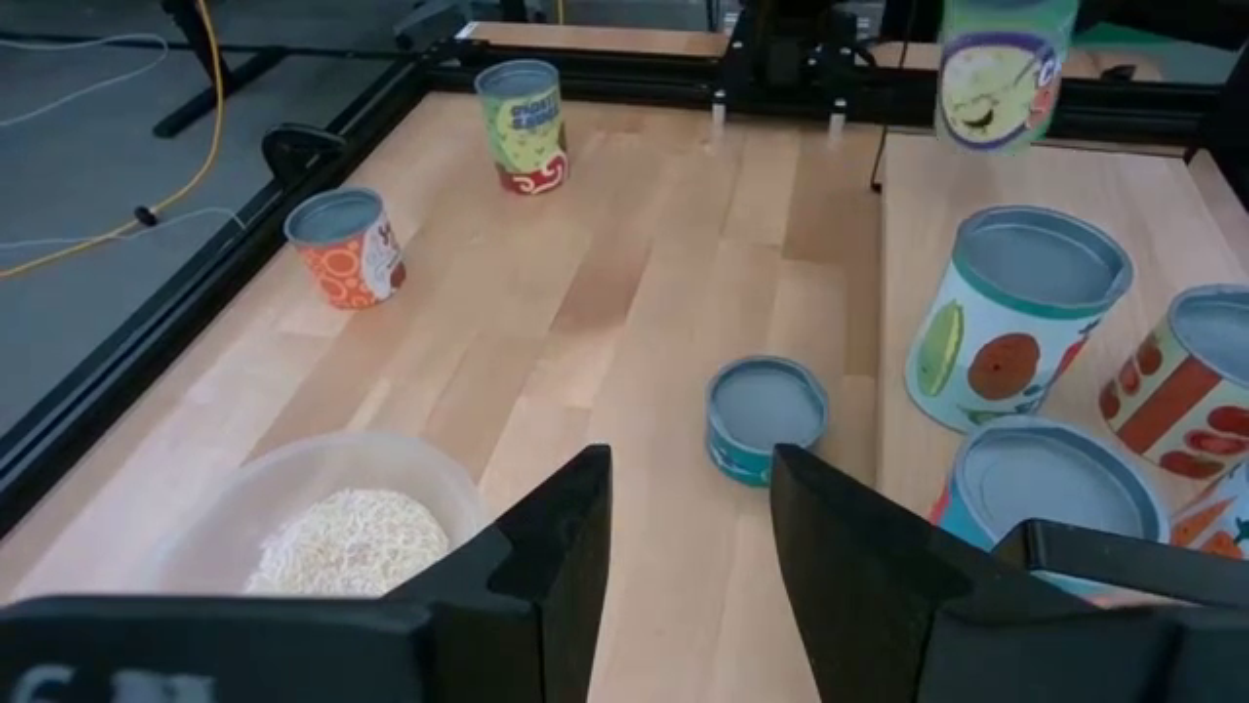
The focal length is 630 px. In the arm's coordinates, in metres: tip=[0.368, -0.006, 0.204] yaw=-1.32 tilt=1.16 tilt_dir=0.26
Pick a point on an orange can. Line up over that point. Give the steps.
Orange can: pixel (340, 235)
Spot straight below the gripper: below the picture
Offset right in the picture: about -0.209 m
Offset up in the picture: about 0.298 m
Picture right, in the arm's axes = (cos(yaw), sin(yaw)) = (cos(-1.32), sin(-1.32)) = (0.248, -0.969)
Picture up, in the arm's axes = (-sin(yaw), cos(yaw)) = (0.969, 0.248)
Move = offset right * picture right + offset up * picture up = -0.209 * (0.248, -0.969) + 0.298 * (0.969, 0.248) = (0.237, 0.276) m
Goal = tip + move = (0.368, -0.006) + (0.237, 0.276) = (0.605, 0.270) m
Distance to move = sqrt(0.237^2 + 0.276^2) = 0.364 m
Already lined up (within 0.02 m)? 0.364 >= 0.02, so no
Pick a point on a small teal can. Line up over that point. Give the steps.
Small teal can: pixel (765, 393)
Spot straight below the gripper: below the picture
Offset right in the picture: about 0.061 m
Offset up in the picture: about 0.168 m
Picture right, in the arm's axes = (cos(yaw), sin(yaw)) = (cos(-1.32), sin(-1.32)) = (0.248, -0.969)
Picture up, in the arm's axes = (-sin(yaw), cos(yaw)) = (0.969, 0.248)
Move = offset right * picture right + offset up * picture up = 0.061 * (0.248, -0.969) + 0.168 * (0.969, 0.248) = (0.178, -0.017) m
Goal = tip + move = (0.368, -0.006) + (0.178, -0.017) = (0.546, -0.023) m
Distance to move = sqrt(0.178^2 + (-0.017)^2) = 0.179 m
Already lined up (within 0.02 m)? 0.179 >= 0.02, so no
